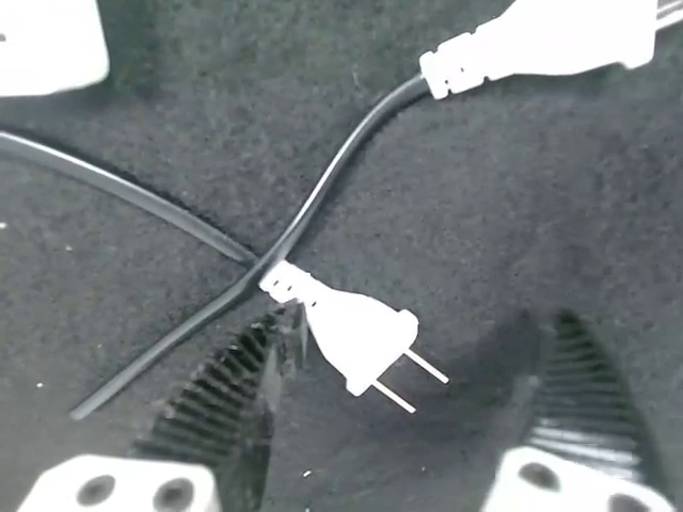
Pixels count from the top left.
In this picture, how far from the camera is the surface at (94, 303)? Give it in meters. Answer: 0.12 m
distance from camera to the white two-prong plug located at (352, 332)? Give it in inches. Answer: 5 in
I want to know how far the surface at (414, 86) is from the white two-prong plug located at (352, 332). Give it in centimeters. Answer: 6 cm
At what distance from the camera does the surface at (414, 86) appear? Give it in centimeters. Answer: 10 cm
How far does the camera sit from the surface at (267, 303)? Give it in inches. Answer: 5 in
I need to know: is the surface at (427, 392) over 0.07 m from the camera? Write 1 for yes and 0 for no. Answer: 1
